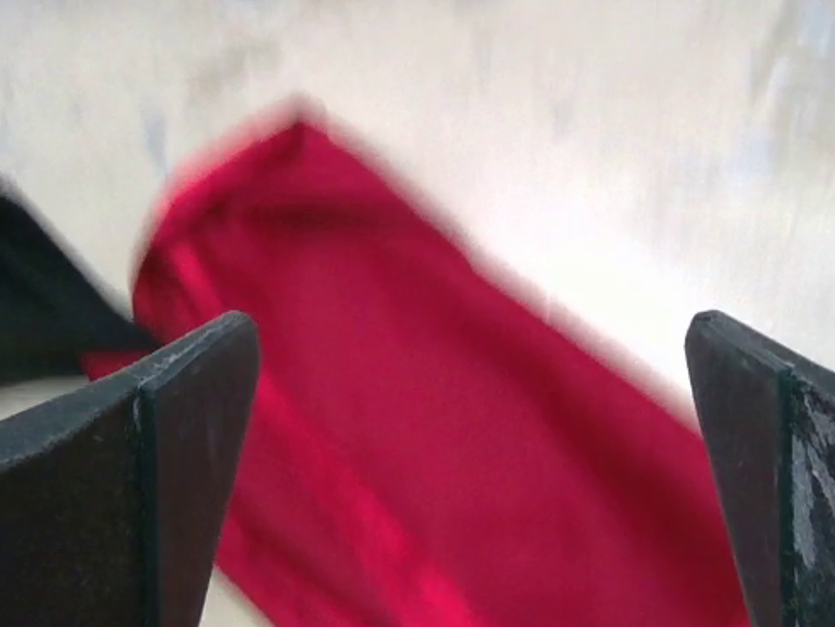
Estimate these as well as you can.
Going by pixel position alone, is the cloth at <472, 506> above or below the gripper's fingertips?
Below.

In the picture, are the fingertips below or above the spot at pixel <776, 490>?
Above.

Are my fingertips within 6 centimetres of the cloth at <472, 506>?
No.

